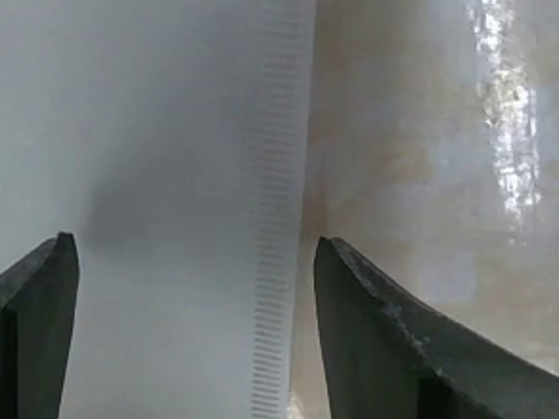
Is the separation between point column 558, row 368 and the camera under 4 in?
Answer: no
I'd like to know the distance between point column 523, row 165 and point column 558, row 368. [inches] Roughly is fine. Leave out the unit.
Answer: 2
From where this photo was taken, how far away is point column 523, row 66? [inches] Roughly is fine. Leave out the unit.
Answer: 5
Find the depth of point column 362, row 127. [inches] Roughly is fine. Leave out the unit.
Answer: 6
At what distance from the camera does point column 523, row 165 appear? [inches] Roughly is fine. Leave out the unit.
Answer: 6
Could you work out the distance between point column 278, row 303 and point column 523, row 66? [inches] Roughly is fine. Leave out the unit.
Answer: 3
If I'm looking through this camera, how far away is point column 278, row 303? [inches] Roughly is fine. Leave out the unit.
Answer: 6
